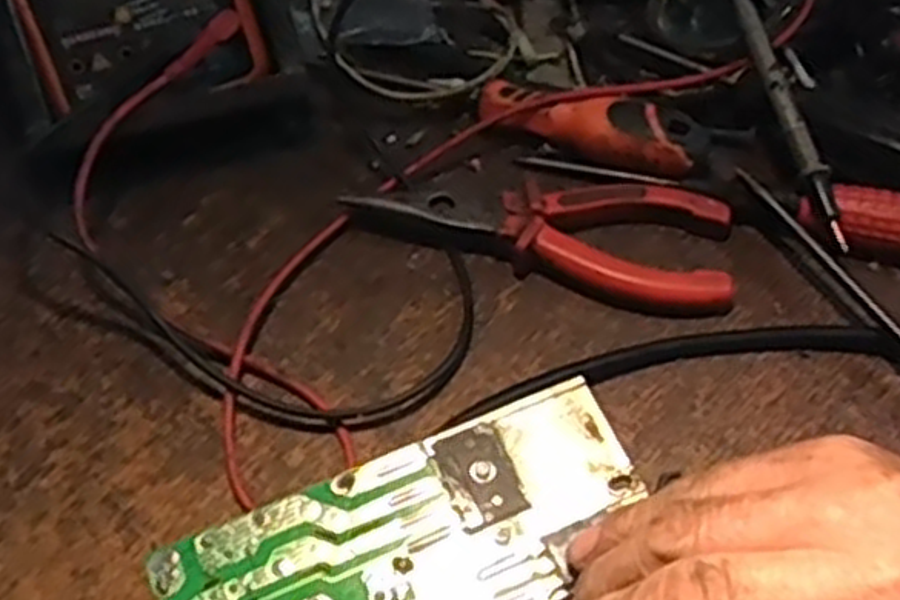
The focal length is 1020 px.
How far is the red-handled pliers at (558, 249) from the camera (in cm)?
39.6
